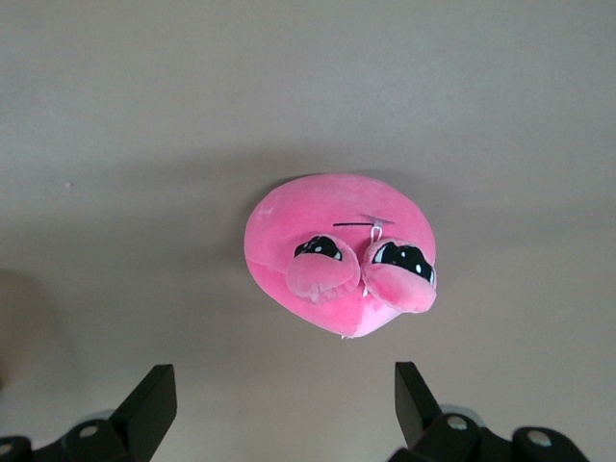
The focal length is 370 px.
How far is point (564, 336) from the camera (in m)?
0.471
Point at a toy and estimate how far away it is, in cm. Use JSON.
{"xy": [341, 247], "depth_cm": 27.3}
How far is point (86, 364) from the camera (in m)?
0.491
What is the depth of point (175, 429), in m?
0.519
